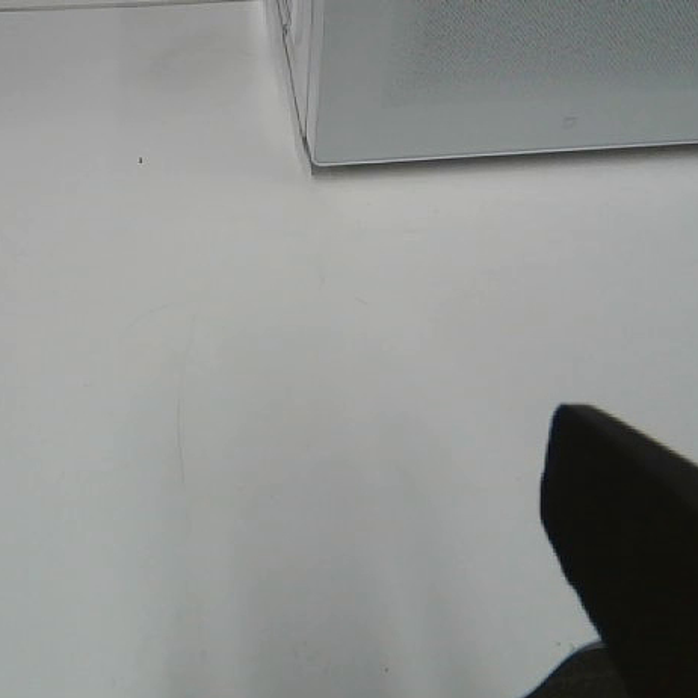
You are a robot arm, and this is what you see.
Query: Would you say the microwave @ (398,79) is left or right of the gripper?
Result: Pretty sure it's right.
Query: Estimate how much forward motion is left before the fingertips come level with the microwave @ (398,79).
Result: Approximately 40.9 centimeters.
